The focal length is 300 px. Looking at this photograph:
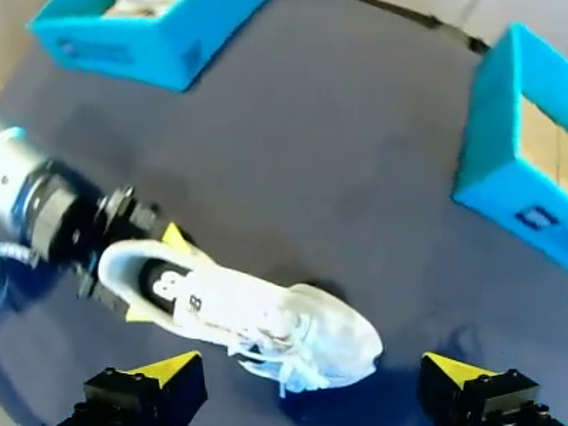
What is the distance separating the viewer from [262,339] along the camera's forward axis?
24.4 cm

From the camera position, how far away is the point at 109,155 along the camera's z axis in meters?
0.387

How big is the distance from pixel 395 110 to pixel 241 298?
0.331 m

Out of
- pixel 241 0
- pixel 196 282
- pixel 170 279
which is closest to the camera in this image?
pixel 196 282

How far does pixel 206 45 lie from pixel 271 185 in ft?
0.798

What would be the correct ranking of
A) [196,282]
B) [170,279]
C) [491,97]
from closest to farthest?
[196,282] < [170,279] < [491,97]

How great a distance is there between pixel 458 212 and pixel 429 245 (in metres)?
0.068

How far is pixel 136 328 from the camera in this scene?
0.326 m

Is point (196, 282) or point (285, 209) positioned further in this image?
point (285, 209)

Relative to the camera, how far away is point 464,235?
35.0 centimetres

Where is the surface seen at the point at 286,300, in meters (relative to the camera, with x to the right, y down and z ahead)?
(0.002, 0.076, 0.254)

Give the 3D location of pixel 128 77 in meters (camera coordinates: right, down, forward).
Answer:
(-0.264, -0.232, 0.422)

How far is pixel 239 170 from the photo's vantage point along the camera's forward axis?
1.229 ft

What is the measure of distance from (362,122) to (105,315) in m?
0.431

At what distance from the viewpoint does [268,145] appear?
383 millimetres

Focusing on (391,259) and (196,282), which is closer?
(196,282)

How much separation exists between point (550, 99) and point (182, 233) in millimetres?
661

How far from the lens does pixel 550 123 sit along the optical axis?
39.7 centimetres

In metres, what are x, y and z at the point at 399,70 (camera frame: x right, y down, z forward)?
(0.177, -0.233, 0.419)

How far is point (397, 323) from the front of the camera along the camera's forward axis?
1.060ft

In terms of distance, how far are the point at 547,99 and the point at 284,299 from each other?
22.98 inches

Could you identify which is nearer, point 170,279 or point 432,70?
point 170,279

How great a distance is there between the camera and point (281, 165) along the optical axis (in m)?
0.376
